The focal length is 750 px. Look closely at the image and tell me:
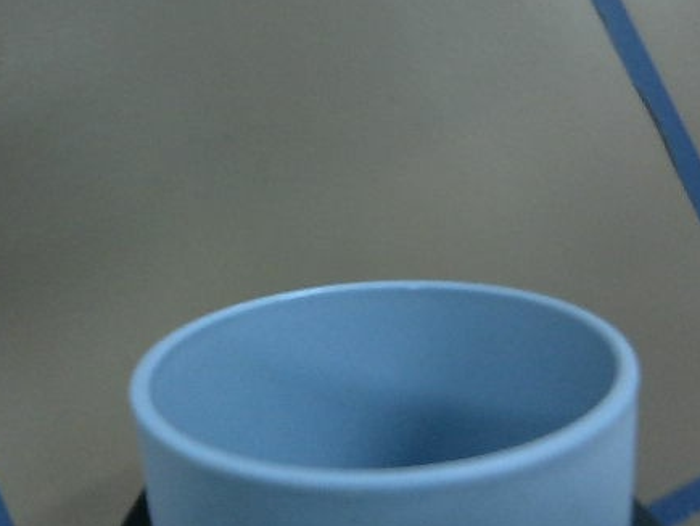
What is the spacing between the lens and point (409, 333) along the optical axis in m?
0.165

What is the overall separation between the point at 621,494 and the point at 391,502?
4.9cm

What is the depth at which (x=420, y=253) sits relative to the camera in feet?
0.779

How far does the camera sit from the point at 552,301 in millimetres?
237

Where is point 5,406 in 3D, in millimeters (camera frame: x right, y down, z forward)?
(-100, 42, 216)

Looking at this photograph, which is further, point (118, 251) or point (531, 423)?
point (118, 251)

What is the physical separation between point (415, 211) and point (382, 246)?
0.016 m

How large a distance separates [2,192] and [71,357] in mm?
54

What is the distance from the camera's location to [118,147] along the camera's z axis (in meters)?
0.225

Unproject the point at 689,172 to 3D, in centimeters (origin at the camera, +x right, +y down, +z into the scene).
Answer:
(11.3, -3.0, 25.3)

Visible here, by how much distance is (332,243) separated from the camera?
23.3 centimetres

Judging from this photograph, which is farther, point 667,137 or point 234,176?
point 667,137

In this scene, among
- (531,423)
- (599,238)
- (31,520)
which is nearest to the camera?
(531,423)

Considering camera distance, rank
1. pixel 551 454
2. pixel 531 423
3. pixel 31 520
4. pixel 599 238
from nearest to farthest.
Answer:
pixel 551 454, pixel 531 423, pixel 31 520, pixel 599 238

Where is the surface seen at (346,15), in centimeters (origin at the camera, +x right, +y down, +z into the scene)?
(-0.1, -8.0, 23.8)

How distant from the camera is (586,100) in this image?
0.249m

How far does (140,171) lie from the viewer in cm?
22.6

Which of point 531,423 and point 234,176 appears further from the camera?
point 234,176

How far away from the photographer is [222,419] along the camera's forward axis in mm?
151

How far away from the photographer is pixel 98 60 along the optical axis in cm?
22.6

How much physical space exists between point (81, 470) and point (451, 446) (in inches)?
4.72

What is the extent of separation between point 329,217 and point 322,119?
31mm

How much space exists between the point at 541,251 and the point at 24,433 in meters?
0.167
